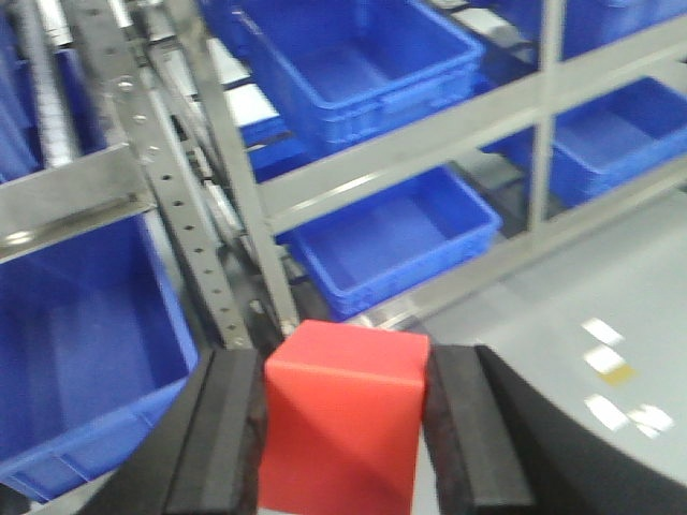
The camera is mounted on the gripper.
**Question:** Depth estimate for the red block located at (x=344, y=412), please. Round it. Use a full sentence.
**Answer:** The red block located at (x=344, y=412) sits 10 cm from the camera.

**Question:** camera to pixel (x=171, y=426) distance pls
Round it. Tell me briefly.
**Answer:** Looking through the camera, pixel (x=171, y=426) is about 9 cm away.

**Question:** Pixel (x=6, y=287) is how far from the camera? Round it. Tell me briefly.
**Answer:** Judging by eye, pixel (x=6, y=287) is 103 cm from the camera.

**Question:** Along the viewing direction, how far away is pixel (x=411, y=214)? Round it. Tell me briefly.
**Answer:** Pixel (x=411, y=214) lies at roughly 141 cm from the camera.

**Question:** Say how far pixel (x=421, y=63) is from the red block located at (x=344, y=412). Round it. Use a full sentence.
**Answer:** Between pixel (x=421, y=63) and the red block located at (x=344, y=412), the distance is 105 cm.

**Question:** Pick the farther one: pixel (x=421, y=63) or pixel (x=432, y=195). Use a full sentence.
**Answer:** Given pixel (x=421, y=63) and pixel (x=432, y=195), the farther one from the lens is pixel (x=432, y=195).

